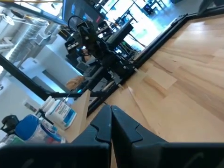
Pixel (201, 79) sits 1.2 ft from the camera.
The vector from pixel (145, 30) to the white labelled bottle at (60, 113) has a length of 15.0 ft.
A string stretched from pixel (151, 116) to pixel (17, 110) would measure 17.0 ft.
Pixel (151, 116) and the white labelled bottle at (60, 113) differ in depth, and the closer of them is the white labelled bottle at (60, 113).
